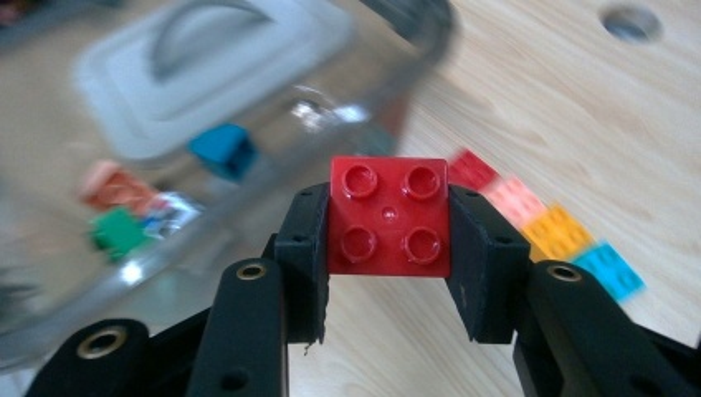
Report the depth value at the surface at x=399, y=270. approximately 9.7 centimeters
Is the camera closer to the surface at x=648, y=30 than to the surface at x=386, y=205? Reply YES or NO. NO
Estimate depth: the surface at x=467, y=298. approximately 8.4 centimeters
